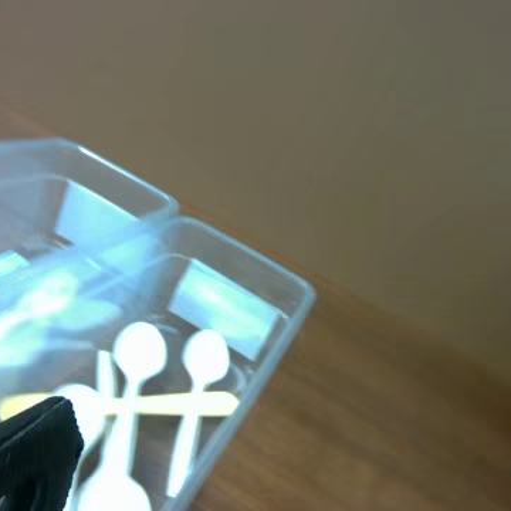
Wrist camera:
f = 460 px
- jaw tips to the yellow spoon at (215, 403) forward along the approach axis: 188 millimeters.
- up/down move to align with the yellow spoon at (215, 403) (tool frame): Down 168 millimeters.
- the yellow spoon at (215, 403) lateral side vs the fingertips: Left.
